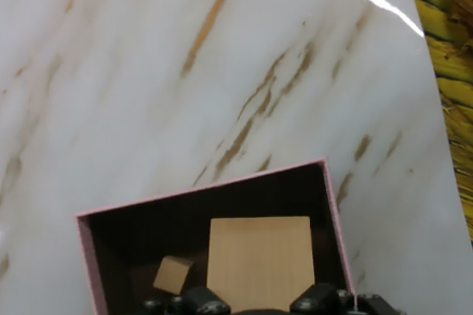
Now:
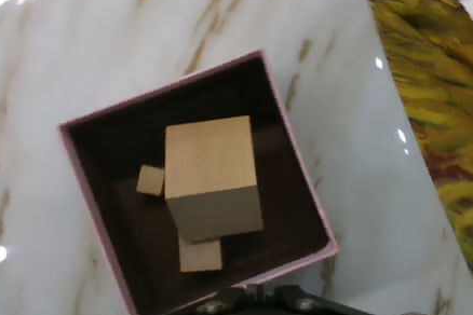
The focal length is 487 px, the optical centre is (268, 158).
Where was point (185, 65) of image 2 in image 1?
[227, 146]
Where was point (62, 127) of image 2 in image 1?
[80, 218]
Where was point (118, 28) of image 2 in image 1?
[158, 95]
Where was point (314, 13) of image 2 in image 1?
[379, 109]
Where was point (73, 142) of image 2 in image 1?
[91, 232]
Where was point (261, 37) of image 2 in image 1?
[316, 129]
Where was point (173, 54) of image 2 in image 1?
[215, 132]
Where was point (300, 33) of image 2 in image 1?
[360, 131]
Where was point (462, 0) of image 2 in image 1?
out of view
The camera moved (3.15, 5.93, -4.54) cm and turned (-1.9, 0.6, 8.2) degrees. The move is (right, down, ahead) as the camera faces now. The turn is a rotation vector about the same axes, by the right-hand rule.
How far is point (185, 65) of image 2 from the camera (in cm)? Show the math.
In image 1: (227, 146)
Lens distortion: small
With the camera's turn undone = (227, 146) rotated by (1.9, -0.6, -8.2) degrees = (219, 136)
Disparity in y = 136 − 65 = 71 px
Pixels from centre = 136 − 158 = -22 px
Depth = (focal length × move down − pixels from centre × move ahead) ÷ disparity = (487 × 5.93 − (-22) × (-4.54)) ÷ 71 = (2887.91 − 99.88) ÷ 71 = 2788.03 ÷ 71 = 39.3 cm
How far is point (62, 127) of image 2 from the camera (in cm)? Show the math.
In image 1: (80, 218)
Lens distortion: small
With the camera's turn undone = (80, 218) rotated by (1.9, -0.6, -8.2) degrees = (84, 228)
Disparity in y = 228 − 127 = 101 px
Pixels from centre = 228 − 158 = 70 px
Depth = (focal length × move down − pixels from centre × move ahead) ÷ disparity = (487 × 5.93 − 70 × (-4.54)) ÷ 101 = (2887.91 − (-317.8)) ÷ 101 = 3205.71 ÷ 101 = 31.7 cm
